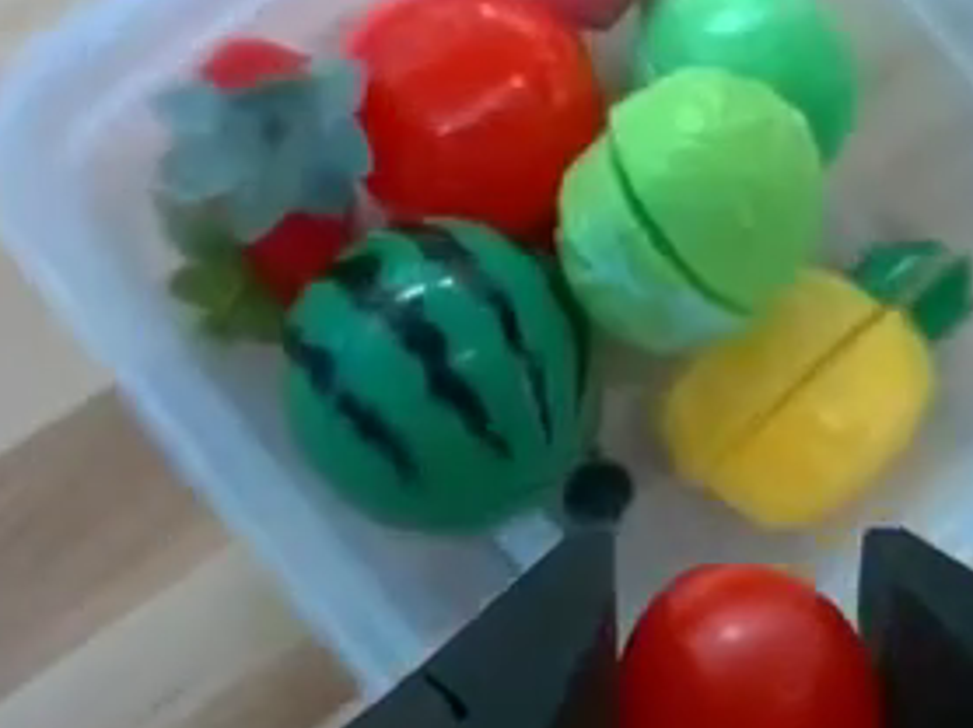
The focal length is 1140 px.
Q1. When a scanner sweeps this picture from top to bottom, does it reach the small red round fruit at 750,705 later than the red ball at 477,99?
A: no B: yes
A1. B

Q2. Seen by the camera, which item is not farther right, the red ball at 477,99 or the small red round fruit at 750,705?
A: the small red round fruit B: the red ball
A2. B

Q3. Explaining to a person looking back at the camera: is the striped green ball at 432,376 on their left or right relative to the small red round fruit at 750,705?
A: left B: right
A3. B

